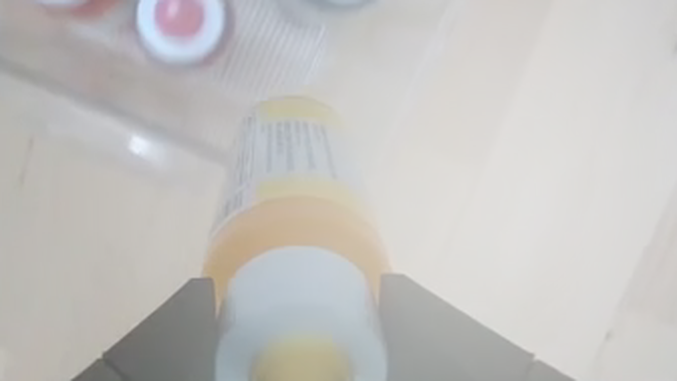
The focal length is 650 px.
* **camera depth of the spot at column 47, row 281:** 29.8 centimeters
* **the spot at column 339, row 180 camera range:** 12.7 centimeters
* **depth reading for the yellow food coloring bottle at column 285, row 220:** 10.9 centimeters
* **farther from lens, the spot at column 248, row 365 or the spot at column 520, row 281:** the spot at column 520, row 281
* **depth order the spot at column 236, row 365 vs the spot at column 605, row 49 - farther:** the spot at column 605, row 49
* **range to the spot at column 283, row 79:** 29.9 centimeters
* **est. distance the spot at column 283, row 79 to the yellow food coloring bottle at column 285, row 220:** 19.8 centimeters
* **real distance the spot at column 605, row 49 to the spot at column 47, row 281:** 28.3 centimeters
